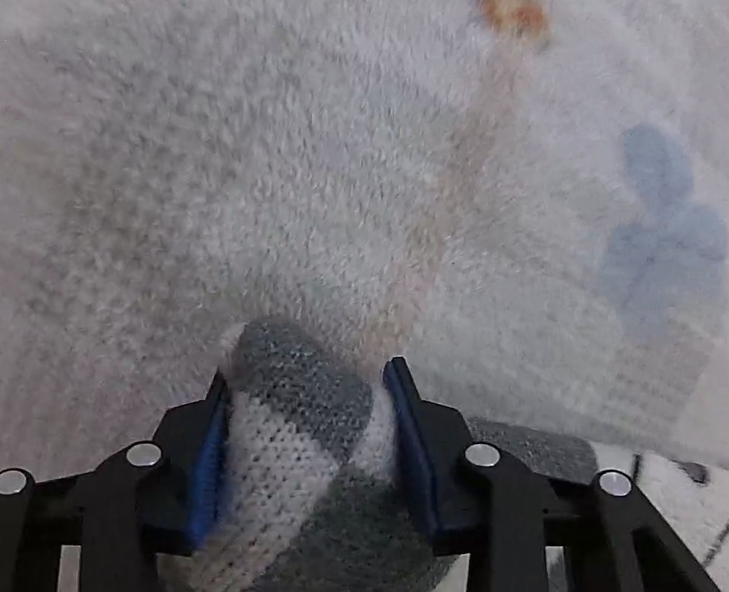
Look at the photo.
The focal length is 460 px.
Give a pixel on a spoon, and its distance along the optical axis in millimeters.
spoon not visible
How far would I have to move to get from the fluffy white blanket at (201,131) to the surface at (172,385) in a straight line?
82 mm
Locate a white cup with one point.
not in the image
Along the viewing direction, how far away is the surface at (438,232)?
143 mm
